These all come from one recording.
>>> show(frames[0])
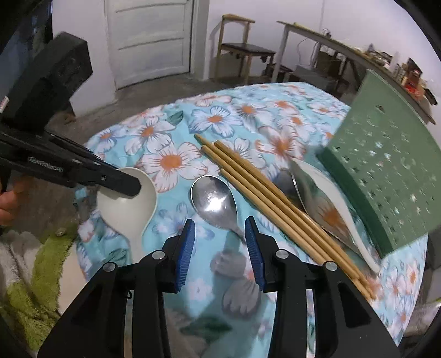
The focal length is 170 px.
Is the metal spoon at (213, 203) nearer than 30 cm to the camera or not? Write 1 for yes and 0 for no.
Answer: 1
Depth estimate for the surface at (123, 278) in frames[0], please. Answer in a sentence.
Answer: The surface at (123, 278) in frames[0] lies at roughly 6.0 cm from the camera.
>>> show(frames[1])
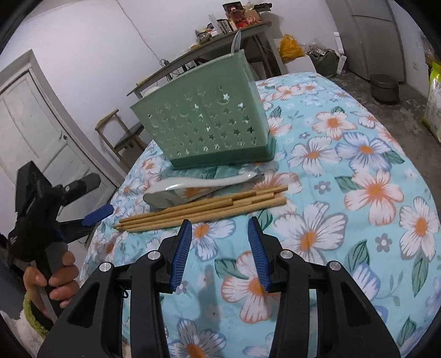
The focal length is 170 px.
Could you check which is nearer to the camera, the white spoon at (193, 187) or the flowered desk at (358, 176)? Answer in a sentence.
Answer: Of the two, the white spoon at (193, 187) and the flowered desk at (358, 176), the one nearest the camera is the flowered desk.
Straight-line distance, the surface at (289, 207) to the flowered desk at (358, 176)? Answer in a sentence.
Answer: Going straight from the surface at (289, 207) to the flowered desk at (358, 176) covers 8.6 cm.
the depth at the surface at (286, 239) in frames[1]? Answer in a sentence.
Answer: The surface at (286, 239) in frames[1] appears at a camera distance of 13.5 cm.
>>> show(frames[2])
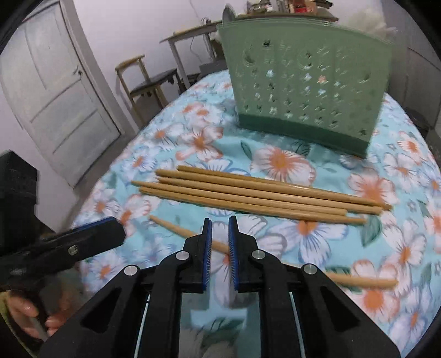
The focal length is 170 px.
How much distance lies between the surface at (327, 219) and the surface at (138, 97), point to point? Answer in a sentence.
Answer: The 3D distance between the surface at (327, 219) and the surface at (138, 97) comes to 175.3 cm.
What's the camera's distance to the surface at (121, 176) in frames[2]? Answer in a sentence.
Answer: Relative to the camera, the surface at (121, 176) in frames[2] sits at a depth of 21.4 cm.
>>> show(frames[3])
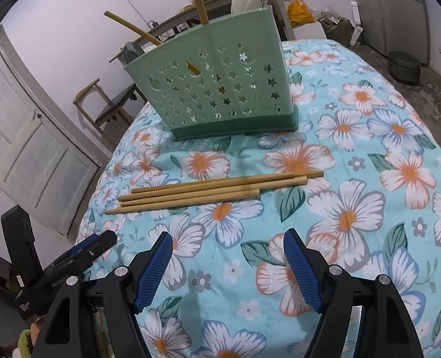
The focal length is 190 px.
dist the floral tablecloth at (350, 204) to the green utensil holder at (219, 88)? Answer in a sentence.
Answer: Taking depth into account, the floral tablecloth at (350, 204) and the green utensil holder at (219, 88) are 17.2 cm apart.
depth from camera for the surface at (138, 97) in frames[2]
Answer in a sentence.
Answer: The camera sees the surface at (138, 97) in frames[2] at a depth of 137.5 cm.
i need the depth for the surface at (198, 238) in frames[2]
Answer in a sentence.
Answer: The surface at (198, 238) in frames[2] lies at roughly 9.6 cm from the camera.
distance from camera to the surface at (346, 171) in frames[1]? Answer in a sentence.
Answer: Relative to the camera, the surface at (346, 171) in frames[1] sits at a depth of 14.4 cm.
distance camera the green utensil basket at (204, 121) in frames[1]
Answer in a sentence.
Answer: The depth at the green utensil basket at (204, 121) in frames[1] is 20.8 cm.
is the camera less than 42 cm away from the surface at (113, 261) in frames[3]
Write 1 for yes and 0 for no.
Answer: 1
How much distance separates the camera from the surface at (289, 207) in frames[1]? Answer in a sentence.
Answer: The camera sees the surface at (289, 207) in frames[1] at a depth of 15.4 cm.
